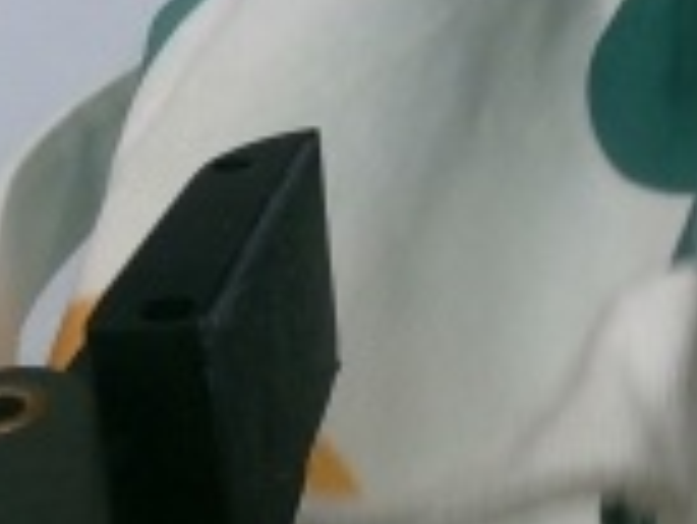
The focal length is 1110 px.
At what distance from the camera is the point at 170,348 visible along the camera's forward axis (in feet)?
0.263

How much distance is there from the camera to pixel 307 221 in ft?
0.352

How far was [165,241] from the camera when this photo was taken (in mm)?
93

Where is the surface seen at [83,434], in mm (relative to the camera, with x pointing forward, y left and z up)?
(76, 17, -11)

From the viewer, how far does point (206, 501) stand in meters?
0.083

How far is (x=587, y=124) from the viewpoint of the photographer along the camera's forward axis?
236 millimetres

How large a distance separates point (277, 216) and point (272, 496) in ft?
0.078

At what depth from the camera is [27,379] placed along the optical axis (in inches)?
3.27

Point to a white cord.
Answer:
[460,521]

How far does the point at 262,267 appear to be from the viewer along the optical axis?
0.092m

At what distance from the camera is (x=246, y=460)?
0.087 m

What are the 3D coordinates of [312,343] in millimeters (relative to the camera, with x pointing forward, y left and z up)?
(107, 3, -8)
